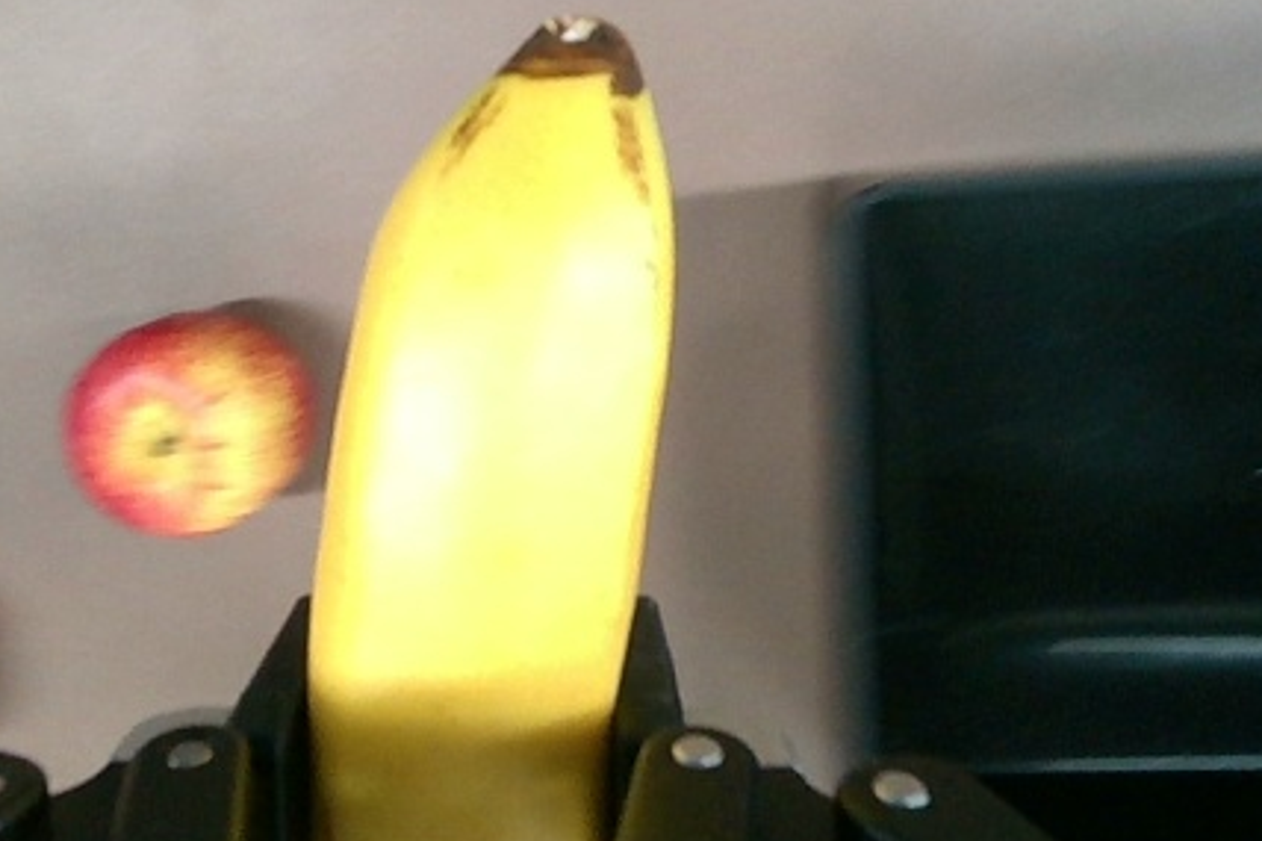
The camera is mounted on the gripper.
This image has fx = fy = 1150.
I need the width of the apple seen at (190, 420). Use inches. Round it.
About 3 in.
